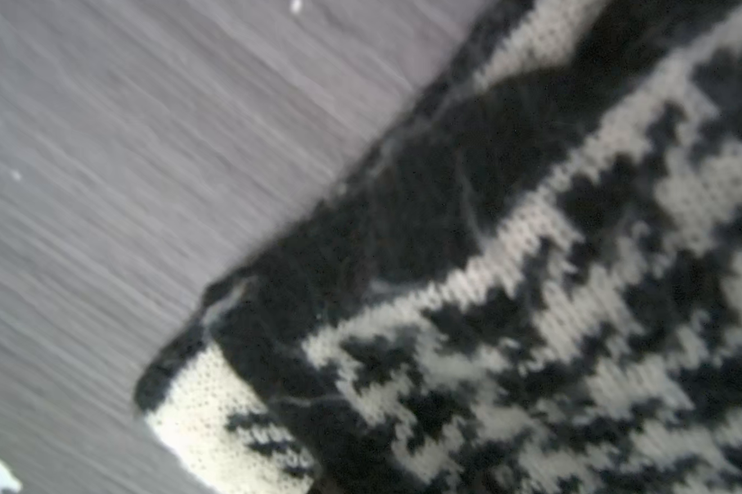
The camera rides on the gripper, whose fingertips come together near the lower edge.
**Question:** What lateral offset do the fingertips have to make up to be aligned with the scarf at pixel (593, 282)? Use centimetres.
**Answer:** right by 3

